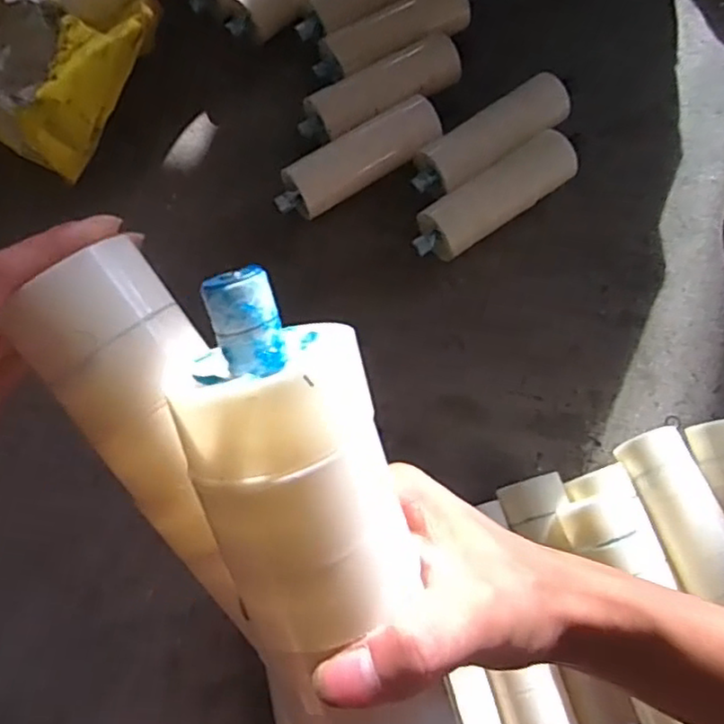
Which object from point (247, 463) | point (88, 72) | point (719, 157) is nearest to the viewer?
point (247, 463)

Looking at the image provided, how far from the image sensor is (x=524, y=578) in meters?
0.23

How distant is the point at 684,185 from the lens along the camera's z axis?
2.443ft

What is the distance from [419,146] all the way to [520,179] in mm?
116

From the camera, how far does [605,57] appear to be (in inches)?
31.11

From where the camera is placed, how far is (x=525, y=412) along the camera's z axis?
66.7 centimetres

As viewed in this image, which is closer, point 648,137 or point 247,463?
point 247,463

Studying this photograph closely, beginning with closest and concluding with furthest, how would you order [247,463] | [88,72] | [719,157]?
[247,463] < [88,72] < [719,157]

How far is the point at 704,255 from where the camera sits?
0.71 m

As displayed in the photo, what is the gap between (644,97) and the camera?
2.541ft

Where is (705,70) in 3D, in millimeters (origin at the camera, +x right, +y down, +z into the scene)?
(426, -361, 796)

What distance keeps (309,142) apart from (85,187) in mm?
256

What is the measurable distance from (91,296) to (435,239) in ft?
1.60

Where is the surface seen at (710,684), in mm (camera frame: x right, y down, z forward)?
(135, 125, 249)

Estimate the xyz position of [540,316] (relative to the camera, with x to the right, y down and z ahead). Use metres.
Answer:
(0.193, -0.049, 0.697)

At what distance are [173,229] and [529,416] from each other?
434 mm

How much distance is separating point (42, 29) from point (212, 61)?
0.23 metres

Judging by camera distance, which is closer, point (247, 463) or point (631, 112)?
point (247, 463)

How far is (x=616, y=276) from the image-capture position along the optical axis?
703mm

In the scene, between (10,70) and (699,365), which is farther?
(10,70)

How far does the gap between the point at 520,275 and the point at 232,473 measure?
583 mm

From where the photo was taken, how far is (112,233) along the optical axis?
24.7 cm

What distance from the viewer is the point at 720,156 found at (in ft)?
2.46
